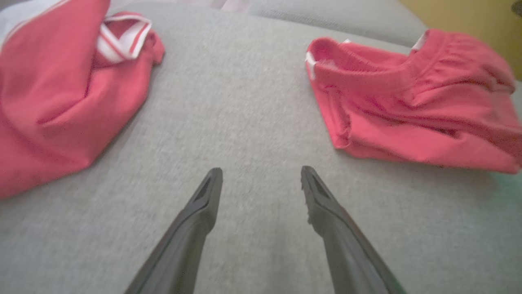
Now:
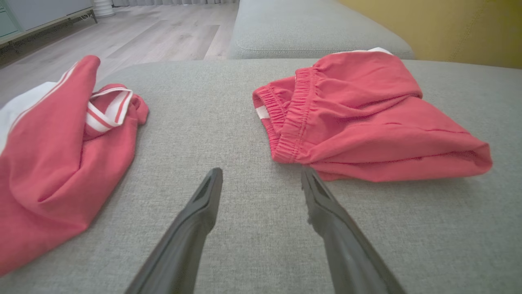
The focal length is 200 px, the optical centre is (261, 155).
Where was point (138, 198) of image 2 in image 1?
[149, 143]
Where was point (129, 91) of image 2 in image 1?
[148, 23]
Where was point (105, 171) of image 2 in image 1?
[114, 106]
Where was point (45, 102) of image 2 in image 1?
[50, 14]
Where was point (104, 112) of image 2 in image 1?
[118, 39]
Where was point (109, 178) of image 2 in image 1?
[118, 115]
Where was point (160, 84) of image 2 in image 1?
[178, 26]
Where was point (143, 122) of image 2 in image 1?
[158, 62]
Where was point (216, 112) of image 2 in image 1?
[240, 67]
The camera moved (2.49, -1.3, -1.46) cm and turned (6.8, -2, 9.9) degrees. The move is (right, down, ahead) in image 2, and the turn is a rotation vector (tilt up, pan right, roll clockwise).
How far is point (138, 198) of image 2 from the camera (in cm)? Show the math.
Same point in image 1: (149, 143)
Lens distortion: small
Without the rotation = (149, 143) rotated by (-6.8, 2, -9.9) degrees = (159, 185)
Parallax in x = 159 - 138 = 21 px
Pixels from centre = 159 - 261 = -102 px
Depth = (focal length · move right - pixels from centre · move ahead) / parallax = (200 · 2.49 - (-102) · (-1.46)) / 21 = (498 - 148.92) / 21 = 349.08 / 21 = 16.6 cm
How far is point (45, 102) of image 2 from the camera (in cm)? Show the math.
Same point in image 1: (50, 14)
Lens distortion: too large to triangulate
Depth ≈ 16.9 cm
